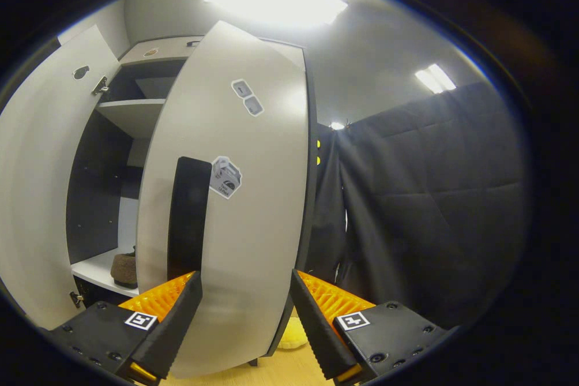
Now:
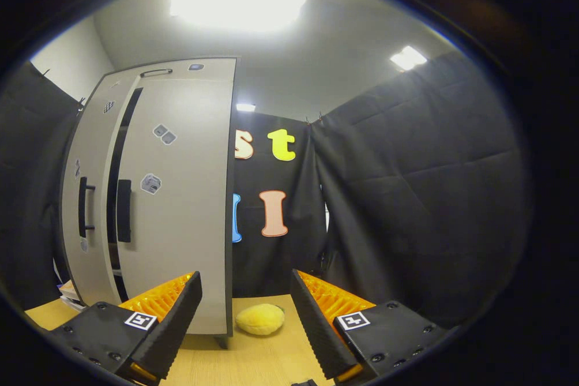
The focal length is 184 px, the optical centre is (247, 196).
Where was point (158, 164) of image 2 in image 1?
[235, 149]
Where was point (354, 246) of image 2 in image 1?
[374, 258]
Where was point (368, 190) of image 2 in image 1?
[395, 204]
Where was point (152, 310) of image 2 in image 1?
on the gripper
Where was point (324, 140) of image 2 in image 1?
[352, 149]
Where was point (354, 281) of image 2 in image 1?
[370, 291]
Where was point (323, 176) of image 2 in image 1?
[347, 186]
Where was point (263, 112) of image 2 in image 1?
hidden
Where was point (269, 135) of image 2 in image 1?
hidden
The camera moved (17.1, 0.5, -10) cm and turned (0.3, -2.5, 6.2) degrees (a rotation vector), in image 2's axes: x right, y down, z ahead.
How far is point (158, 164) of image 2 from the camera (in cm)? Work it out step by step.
Same point in image 1: (235, 149)
Lens distortion: too large to triangulate
Estimated depth ≈ 34.7 cm
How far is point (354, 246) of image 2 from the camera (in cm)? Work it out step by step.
Same point in image 1: (374, 258)
Lens distortion: too large to triangulate
Estimated depth ≈ 80.5 cm
